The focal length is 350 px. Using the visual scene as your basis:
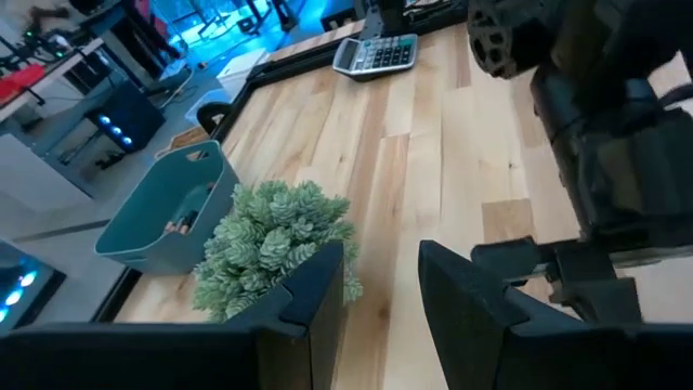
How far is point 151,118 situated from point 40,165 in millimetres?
1009

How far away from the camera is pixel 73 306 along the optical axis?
210.2 cm

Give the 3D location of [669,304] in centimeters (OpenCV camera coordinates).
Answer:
(22.5, 7.5, 24.4)

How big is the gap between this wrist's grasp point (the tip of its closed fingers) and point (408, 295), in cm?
23.5

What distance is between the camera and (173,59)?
14.473 ft

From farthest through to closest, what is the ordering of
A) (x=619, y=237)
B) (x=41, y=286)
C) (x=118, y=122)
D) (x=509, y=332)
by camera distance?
(x=118, y=122) > (x=41, y=286) > (x=619, y=237) > (x=509, y=332)

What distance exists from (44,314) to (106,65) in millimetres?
2430

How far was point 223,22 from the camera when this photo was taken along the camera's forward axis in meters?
4.61

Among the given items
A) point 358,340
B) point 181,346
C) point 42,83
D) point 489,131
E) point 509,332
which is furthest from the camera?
point 42,83

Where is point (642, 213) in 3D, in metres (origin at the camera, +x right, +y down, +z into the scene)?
(0.120, 0.006, 0.142)

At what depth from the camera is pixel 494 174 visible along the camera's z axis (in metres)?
0.39

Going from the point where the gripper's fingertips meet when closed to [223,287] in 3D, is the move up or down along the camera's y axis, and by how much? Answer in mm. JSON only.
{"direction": "down", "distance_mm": 49}

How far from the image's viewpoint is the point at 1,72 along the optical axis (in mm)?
2946

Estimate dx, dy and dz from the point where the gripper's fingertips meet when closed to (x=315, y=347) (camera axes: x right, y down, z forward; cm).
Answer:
(-1.7, 0.9, -4.3)

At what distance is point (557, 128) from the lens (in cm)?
20.4

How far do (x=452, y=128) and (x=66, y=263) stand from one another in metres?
3.05

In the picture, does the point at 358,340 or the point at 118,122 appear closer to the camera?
the point at 358,340

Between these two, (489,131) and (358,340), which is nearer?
(358,340)

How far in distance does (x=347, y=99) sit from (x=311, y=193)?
384mm

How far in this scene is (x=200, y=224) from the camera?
47.5 centimetres

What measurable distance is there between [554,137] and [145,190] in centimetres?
56.9

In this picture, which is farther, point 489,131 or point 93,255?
point 93,255

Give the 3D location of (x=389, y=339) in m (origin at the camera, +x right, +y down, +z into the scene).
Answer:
(0.034, 0.124, 0.308)

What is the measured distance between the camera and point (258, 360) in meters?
0.04

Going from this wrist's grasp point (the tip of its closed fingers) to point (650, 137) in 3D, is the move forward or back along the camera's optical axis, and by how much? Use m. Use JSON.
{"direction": "forward", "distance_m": 0.025}

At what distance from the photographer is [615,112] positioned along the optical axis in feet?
0.59

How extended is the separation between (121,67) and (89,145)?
866 millimetres
